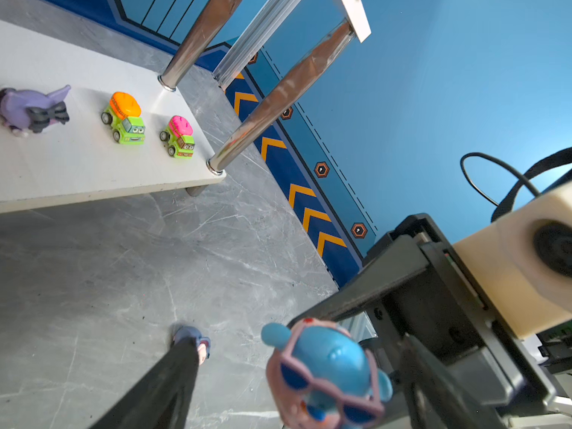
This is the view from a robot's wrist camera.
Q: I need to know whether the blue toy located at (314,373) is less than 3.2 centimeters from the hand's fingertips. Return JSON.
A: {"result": true}
